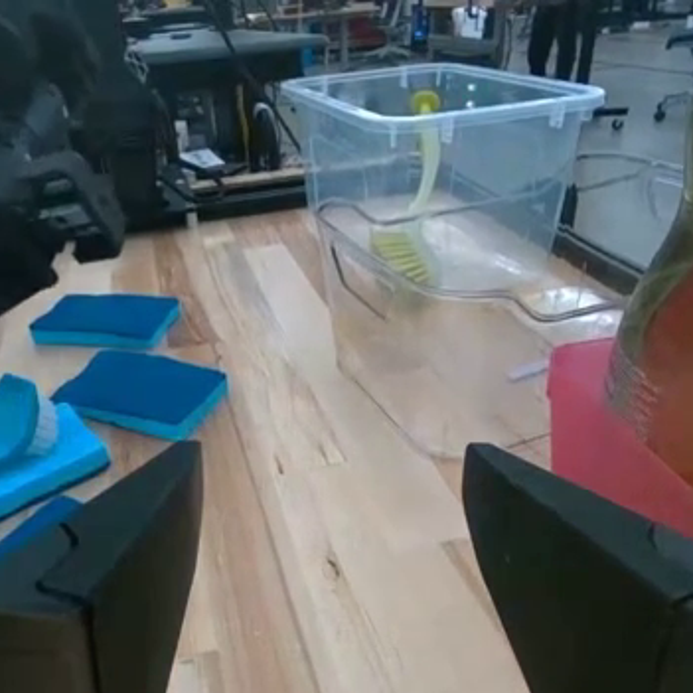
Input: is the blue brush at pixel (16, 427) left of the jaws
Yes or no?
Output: yes
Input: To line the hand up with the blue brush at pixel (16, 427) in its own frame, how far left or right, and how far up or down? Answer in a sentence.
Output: The in-plane displacement from the gripper axis to the blue brush at pixel (16, 427) amounts to 15.3cm to the left and 10.5cm down.
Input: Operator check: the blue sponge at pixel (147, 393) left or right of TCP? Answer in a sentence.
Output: To bring the tool in line with the blue sponge at pixel (147, 393), nudge it left.
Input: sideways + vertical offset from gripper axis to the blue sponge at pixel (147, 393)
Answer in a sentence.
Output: To line the gripper up with the blue sponge at pixel (147, 393) in its own frame, it should move 9.1cm to the left and 10.9cm down.
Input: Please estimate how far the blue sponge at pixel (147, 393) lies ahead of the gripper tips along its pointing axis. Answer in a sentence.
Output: Along the gripper's pointing direction, the blue sponge at pixel (147, 393) lies ahead of the fingertips by 27.8cm.
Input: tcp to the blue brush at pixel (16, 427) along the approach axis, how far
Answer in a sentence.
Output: Along where the gripper points, the separation between its tips and the blue brush at pixel (16, 427) is 22.1cm.
